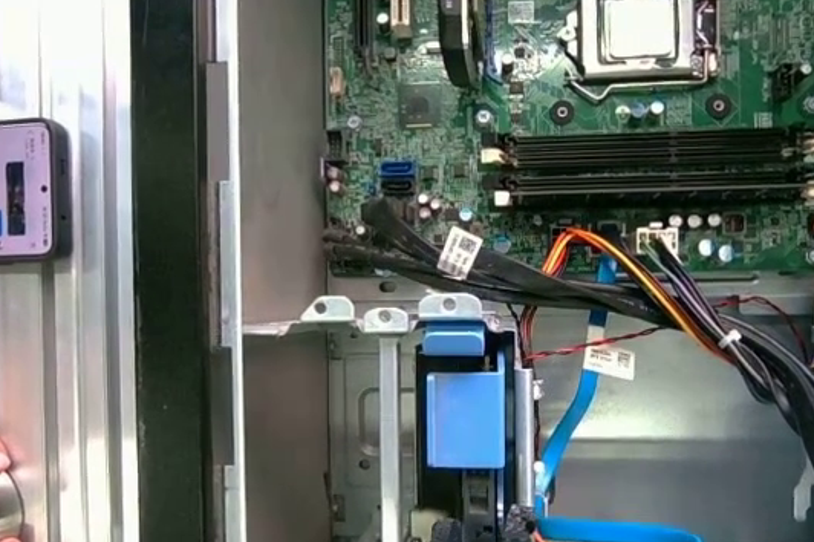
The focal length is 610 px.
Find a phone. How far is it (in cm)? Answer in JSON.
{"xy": [9, 163], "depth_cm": 33.6}
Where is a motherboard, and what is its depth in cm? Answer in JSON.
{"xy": [530, 86], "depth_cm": 30.0}
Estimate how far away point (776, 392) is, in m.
0.231
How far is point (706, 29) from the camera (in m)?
0.289
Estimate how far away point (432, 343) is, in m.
0.162
